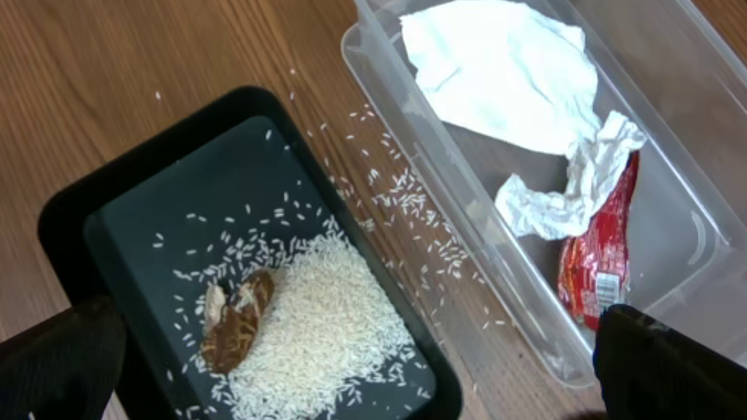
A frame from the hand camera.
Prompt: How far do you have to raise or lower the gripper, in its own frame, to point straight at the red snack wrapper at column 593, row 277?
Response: down 6.2 inches

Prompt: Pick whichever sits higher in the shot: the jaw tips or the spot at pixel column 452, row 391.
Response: the jaw tips

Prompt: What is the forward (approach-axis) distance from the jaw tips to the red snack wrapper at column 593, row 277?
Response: ~7.8 inches

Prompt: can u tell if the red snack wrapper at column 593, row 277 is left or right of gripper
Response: right

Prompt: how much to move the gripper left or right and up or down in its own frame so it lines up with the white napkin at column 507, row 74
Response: right 4.5 inches and down 1.8 inches

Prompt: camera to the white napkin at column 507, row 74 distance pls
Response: ~15.3 inches

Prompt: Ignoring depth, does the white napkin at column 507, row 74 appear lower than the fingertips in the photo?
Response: no

